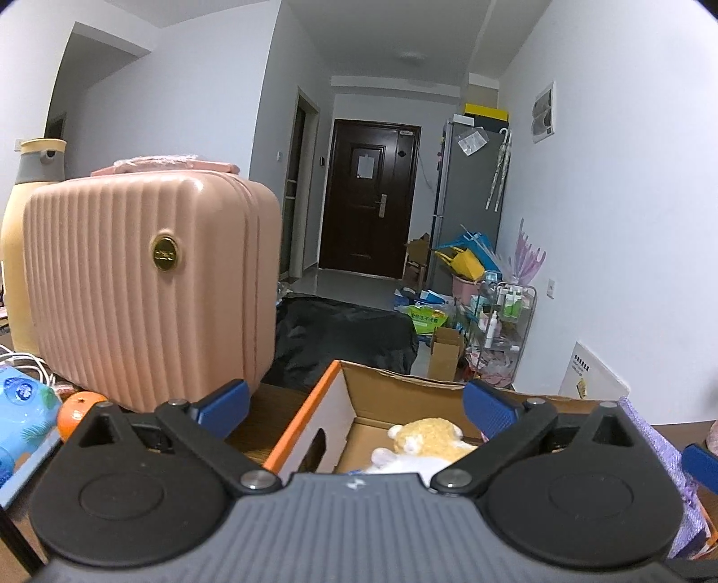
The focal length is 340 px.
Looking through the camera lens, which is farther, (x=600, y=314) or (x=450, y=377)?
(x=450, y=377)

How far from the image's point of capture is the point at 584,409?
288 mm

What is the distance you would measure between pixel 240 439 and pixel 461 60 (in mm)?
3866

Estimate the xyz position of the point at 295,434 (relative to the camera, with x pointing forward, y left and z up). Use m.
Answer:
(0.215, 0.042, -0.092)

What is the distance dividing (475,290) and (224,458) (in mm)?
2250

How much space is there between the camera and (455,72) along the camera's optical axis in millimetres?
3120

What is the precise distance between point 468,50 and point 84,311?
3.627 meters

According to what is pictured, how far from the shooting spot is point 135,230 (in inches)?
8.42

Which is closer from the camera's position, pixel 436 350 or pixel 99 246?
pixel 99 246

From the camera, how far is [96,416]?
0.071m

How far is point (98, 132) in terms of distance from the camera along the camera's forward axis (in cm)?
234.6

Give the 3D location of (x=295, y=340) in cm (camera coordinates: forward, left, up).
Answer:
(110.2, 20.8, -13.4)

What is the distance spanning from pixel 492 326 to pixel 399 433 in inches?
65.72

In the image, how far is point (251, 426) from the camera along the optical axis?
0.313m

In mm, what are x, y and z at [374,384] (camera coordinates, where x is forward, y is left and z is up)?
(329, -17, -84)

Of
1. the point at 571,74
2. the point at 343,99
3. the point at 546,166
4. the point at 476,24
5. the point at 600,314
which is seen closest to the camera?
the point at 600,314

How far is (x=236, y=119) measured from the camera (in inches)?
87.07

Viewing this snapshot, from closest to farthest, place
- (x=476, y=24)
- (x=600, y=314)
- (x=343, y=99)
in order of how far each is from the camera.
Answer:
(x=600, y=314), (x=476, y=24), (x=343, y=99)

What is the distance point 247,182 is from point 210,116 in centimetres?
261.0

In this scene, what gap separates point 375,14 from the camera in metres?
2.129

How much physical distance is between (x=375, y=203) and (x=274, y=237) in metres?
4.326

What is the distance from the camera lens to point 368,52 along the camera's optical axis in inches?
116.19
